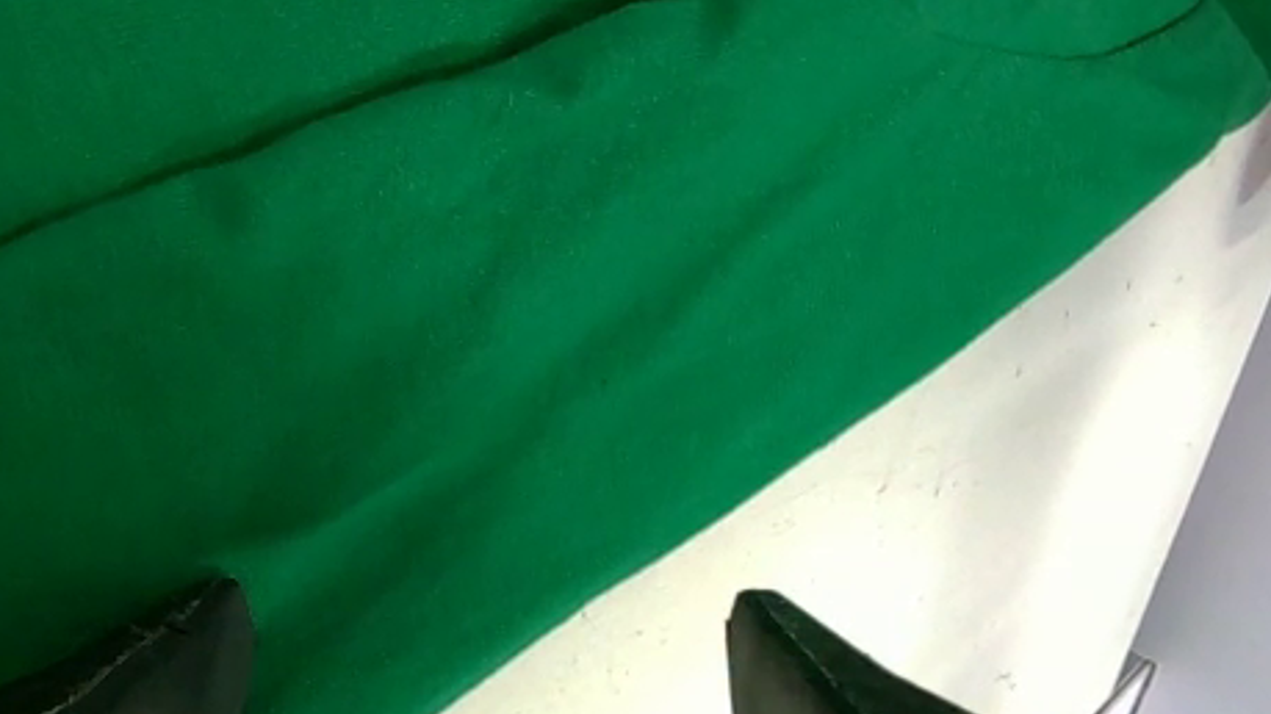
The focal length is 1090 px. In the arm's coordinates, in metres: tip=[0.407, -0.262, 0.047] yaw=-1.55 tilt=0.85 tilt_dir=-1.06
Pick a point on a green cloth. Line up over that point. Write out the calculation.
Green cloth: pixel (377, 217)
Where the gripper would land: (373, 546)
Offset right in the picture ≈ 0.005 m
Offset up in the picture ≈ 0.049 m
Picture right, in the arm's axes = (cos(yaw), sin(yaw)) = (cos(-1.55), sin(-1.55)) = (0.021, -1.000)
Picture up, in the arm's axes = (-sin(yaw), cos(yaw)) = (1.000, 0.021)
Move = offset right × picture right + offset up × picture up = 0.005 × (0.021, -1.000) + 0.049 × (1.000, 0.021) = (0.049, -0.004) m
Goal = tip + move = (0.407, -0.262) + (0.049, -0.004) = (0.456, -0.266) m
Distance to move = √(0.049² + (-0.004)²) = 0.049 m
Lined up to begin with (within 0.02 m)? 0.049 ≥ 0.02, so no
